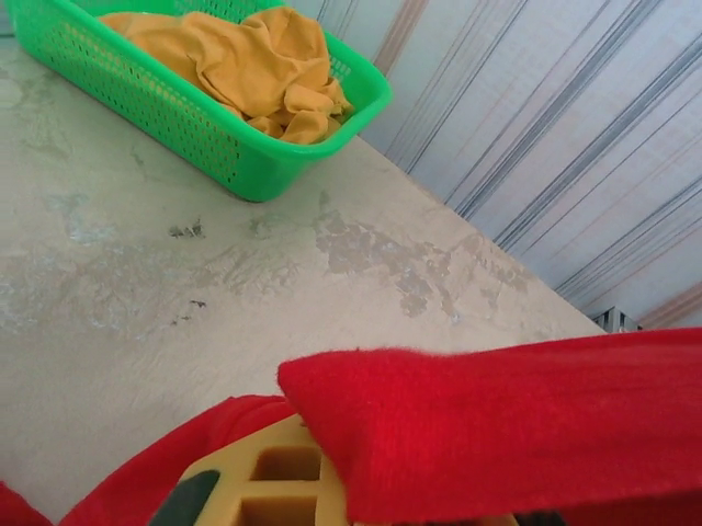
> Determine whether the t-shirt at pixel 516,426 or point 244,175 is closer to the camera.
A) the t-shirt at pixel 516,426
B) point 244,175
A
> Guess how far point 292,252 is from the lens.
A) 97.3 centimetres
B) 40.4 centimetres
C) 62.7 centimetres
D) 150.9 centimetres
B
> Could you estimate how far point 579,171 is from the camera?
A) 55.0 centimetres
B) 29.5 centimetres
A
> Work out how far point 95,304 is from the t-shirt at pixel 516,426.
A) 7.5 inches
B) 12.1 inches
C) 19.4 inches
B
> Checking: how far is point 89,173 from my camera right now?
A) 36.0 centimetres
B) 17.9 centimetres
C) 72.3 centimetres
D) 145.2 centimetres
A
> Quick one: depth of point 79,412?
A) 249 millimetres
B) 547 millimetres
A
